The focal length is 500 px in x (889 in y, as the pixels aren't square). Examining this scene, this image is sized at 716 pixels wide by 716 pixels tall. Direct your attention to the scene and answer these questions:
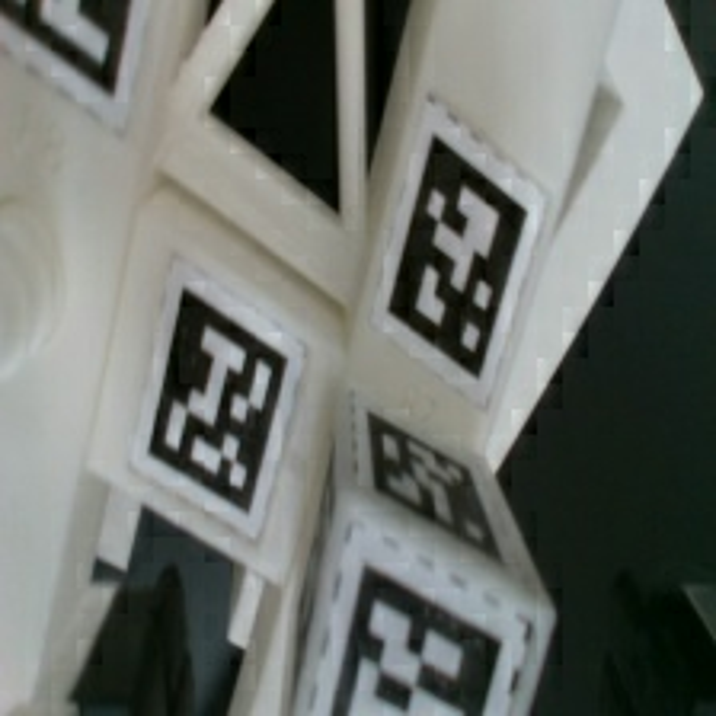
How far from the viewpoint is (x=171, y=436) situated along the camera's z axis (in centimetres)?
9.4

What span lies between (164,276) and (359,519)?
48 mm

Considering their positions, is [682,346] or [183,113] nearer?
[183,113]

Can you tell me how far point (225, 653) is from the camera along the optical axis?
0.214 m

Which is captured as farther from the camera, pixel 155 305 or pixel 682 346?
pixel 682 346

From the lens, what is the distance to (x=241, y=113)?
0.173 metres

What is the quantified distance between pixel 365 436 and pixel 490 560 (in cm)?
2.2

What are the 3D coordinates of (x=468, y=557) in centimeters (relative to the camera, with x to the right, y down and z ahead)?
(1.4, 1.5, 6.7)

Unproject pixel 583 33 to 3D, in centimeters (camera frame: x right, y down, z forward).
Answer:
(3.9, -3.2, 9.0)

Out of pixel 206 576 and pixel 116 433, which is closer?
pixel 116 433

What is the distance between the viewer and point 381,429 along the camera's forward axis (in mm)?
85

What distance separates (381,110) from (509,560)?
129 mm

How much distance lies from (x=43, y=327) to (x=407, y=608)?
65mm

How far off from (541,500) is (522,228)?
0.132m

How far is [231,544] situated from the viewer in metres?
0.099

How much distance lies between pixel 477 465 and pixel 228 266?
50 mm

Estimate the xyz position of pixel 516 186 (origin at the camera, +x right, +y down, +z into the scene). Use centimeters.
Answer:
(2.8, -1.7, 9.2)

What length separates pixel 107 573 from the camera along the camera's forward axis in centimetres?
20.2

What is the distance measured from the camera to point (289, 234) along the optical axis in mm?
98

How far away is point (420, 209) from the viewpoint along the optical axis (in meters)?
0.091

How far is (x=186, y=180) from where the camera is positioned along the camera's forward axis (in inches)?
3.68
